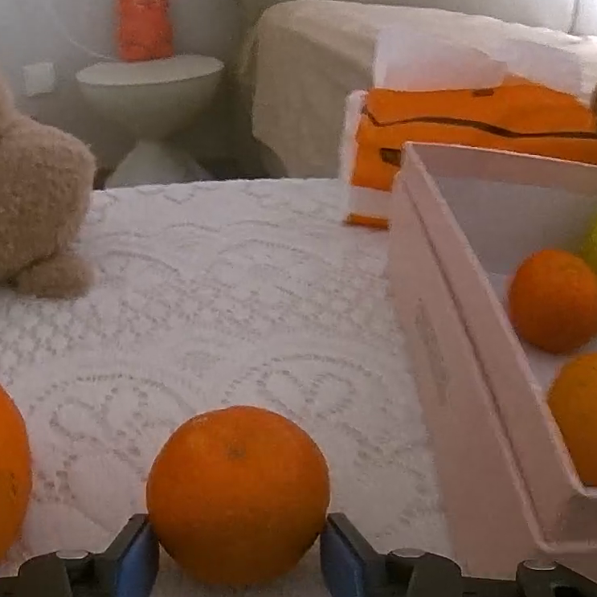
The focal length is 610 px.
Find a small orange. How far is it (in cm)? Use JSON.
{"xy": [239, 484], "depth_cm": 12.9}
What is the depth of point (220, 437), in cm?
13.5
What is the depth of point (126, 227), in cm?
32.2
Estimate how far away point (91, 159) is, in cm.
25.3
